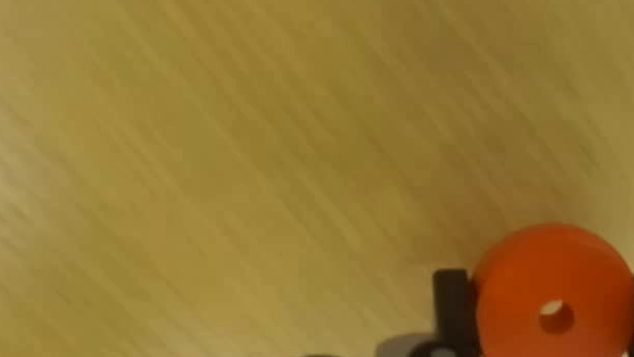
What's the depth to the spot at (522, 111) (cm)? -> Roughly 17.3 cm.
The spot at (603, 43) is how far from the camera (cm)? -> Looks like 16.9 cm.
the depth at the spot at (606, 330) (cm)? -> It's roughly 14.9 cm from the lens.
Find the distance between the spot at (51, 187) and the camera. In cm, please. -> Somewhere near 18.3 cm.
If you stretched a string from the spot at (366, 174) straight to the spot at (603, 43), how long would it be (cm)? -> It comes to 6.3 cm.
